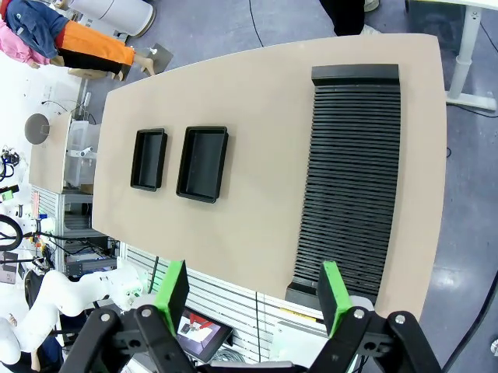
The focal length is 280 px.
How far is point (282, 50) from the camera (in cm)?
60.9
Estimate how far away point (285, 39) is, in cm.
158.6
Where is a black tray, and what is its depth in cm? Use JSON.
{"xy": [205, 144], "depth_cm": 72.8}
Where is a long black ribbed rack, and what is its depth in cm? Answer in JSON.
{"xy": [350, 194], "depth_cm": 49.9}
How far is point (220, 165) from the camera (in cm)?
66.5
